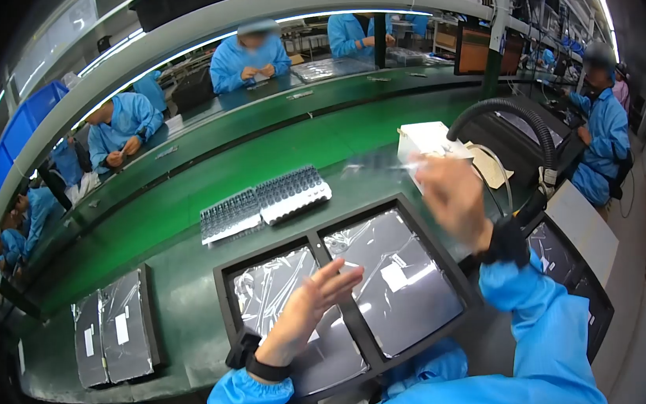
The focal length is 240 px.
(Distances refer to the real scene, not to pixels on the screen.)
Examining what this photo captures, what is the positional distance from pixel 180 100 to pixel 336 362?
5.215ft

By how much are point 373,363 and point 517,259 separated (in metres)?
0.258

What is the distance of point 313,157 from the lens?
696mm

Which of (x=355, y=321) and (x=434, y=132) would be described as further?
(x=434, y=132)

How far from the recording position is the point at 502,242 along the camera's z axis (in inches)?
9.21

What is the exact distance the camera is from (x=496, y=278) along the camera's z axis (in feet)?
0.826

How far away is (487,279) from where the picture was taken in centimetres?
27.0

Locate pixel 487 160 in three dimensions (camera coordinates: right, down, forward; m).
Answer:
(0.511, -0.140, 0.624)

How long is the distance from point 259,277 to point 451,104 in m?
0.930

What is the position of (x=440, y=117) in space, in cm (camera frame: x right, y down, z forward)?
(46.6, -35.2, 84.8)

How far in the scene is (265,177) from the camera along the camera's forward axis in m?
0.678

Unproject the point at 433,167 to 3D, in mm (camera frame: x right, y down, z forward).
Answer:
(120, -39, 244)

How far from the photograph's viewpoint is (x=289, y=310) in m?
0.276

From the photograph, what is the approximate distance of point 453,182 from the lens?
0.238 meters

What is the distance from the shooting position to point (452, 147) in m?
0.490

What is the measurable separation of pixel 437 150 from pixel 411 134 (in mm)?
80

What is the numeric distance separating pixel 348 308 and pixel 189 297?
348 millimetres

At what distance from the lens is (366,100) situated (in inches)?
34.78

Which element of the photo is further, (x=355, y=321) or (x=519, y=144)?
(x=519, y=144)

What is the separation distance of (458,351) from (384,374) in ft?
0.609
